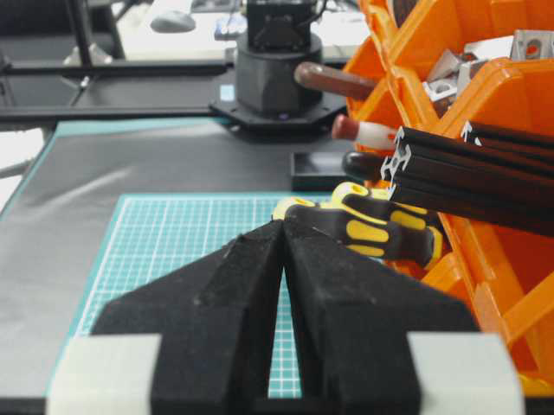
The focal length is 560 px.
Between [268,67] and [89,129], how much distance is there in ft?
0.799

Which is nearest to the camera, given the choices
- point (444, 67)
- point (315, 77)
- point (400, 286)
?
point (400, 286)

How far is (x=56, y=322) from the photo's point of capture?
0.455 metres

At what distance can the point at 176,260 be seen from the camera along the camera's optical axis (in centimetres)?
50.6

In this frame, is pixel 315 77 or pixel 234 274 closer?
pixel 234 274

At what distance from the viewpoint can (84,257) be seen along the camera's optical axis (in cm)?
51.6

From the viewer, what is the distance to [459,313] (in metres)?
0.080

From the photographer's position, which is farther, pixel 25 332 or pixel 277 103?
pixel 277 103

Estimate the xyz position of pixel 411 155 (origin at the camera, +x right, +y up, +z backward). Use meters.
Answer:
(0.043, 0.019, -0.178)

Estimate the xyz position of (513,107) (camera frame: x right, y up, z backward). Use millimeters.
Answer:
(85, 38, -198)

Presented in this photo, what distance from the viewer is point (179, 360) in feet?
0.229

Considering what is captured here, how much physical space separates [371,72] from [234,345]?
1.416ft

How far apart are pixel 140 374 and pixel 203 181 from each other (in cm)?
54.3

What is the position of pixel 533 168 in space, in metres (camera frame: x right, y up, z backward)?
(0.086, 0.016, -0.187)

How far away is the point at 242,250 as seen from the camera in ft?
0.385

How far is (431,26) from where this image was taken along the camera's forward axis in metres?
0.283

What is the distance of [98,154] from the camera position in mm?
653

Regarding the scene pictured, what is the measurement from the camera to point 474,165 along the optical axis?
0.593 ft

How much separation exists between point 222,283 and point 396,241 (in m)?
0.221

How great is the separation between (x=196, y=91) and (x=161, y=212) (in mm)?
274

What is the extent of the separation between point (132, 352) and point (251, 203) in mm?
499

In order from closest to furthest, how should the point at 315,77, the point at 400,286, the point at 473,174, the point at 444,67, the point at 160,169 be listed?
the point at 400,286, the point at 473,174, the point at 444,67, the point at 315,77, the point at 160,169

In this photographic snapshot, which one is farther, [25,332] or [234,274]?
[25,332]
